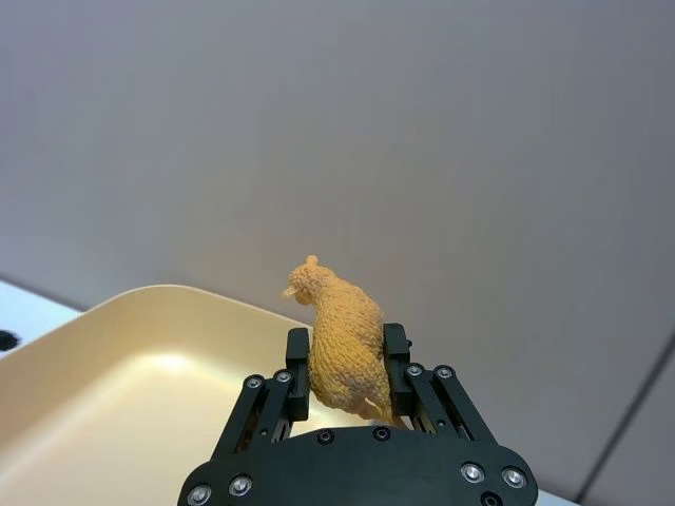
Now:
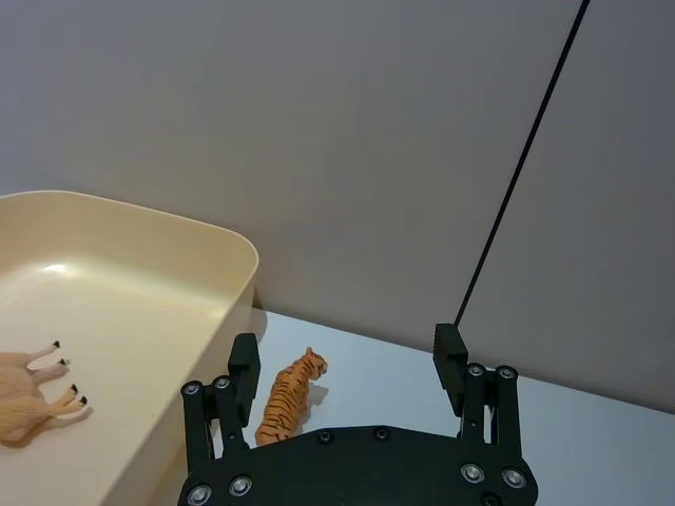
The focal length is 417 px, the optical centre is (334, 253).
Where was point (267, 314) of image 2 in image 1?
hidden
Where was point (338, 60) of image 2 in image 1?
[495, 186]
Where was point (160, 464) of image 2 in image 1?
out of view
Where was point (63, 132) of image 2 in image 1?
[191, 231]
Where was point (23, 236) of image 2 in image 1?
[138, 328]
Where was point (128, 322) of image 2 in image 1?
hidden
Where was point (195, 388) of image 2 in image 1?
on the gripper
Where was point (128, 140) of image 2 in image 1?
[253, 244]
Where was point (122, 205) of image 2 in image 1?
[237, 304]
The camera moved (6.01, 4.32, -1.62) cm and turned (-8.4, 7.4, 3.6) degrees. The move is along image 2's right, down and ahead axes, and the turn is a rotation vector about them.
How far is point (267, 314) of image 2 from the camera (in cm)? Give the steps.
Match in image 1: hidden, so can't triangulate
Depth by eye: about 40.0 cm
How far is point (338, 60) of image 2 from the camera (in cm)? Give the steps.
Match in image 1: (495, 186)
Lens distortion: small
With the camera's turn undone = (495, 186) rotated by (8.4, -7.4, -3.6) degrees = (434, 117)
Disparity in x = 434 - 338 = 96 px
Pixels from centre = 434 - 334 = 100 px
Depth = (focal length * move right - pixels from centre * move ahead) / disparity = (417 * 6.01 - 100 * (-1.62)) / 96 = (2506.17 - (-162)) / 96 = 2668.17 / 96 = 27.8 cm
